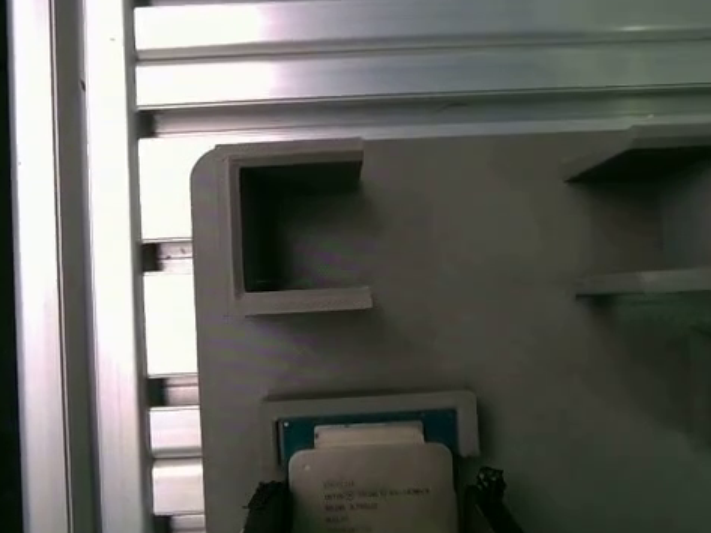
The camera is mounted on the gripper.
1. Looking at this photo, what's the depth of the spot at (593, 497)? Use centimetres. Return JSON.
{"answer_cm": 17.1}
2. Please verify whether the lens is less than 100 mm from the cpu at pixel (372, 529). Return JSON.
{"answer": false}
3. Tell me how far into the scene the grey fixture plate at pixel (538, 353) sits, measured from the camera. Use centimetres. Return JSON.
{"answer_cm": 17.2}
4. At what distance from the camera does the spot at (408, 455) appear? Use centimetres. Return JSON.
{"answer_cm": 15.4}
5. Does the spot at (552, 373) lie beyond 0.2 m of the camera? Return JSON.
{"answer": false}
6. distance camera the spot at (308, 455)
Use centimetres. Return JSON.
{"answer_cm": 15.3}
